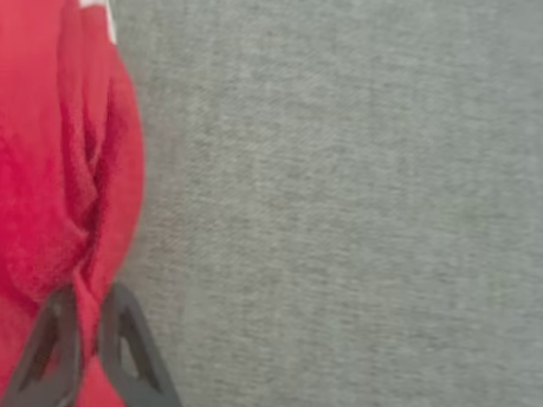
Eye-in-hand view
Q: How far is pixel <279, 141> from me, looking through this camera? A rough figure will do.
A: 135 millimetres
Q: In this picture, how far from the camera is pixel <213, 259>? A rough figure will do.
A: 121 millimetres
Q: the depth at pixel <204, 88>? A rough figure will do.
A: 134 millimetres
